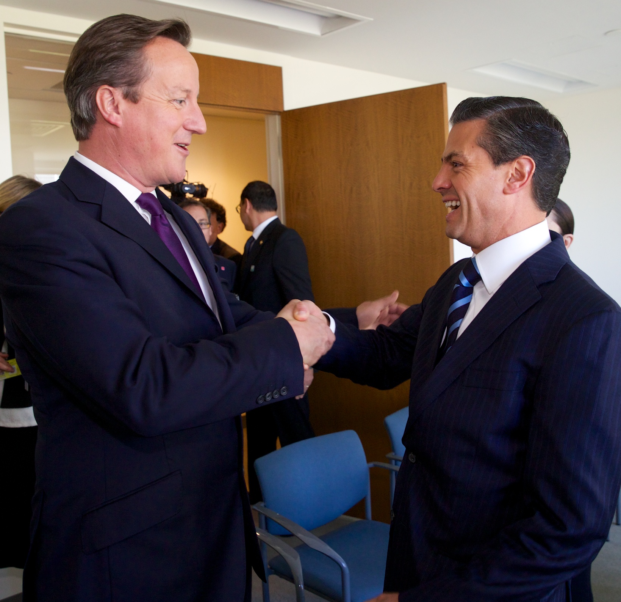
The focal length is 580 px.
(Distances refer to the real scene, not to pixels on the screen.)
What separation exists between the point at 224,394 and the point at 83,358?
10.4 inches

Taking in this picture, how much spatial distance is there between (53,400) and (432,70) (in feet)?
19.1

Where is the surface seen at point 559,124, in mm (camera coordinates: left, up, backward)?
(-581, 412, -1351)

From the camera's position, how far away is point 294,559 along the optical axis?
1999 millimetres

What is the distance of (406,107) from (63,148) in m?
2.39

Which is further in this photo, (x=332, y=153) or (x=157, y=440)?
(x=332, y=153)

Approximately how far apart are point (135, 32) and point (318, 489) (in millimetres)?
1832

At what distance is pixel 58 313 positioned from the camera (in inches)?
40.4

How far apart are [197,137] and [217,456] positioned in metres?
6.33

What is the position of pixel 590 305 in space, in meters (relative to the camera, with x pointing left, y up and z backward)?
(-0.52, -0.01, -1.08)

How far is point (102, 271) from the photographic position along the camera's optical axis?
1.10 m

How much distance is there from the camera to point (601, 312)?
41.7 inches

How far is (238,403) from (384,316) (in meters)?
1.05

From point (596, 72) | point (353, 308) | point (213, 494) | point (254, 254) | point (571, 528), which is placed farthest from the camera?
point (596, 72)

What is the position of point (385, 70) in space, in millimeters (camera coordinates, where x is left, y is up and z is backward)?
(-749, 2311, -5809)

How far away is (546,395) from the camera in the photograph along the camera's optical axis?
1.07 meters

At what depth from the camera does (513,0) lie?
4117 millimetres

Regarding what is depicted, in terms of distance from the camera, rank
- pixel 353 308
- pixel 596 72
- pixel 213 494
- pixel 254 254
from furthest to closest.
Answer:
pixel 596 72, pixel 254 254, pixel 353 308, pixel 213 494

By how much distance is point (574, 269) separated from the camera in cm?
122

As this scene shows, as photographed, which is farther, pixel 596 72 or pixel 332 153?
pixel 596 72

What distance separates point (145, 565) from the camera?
116 cm

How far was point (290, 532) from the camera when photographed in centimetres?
209
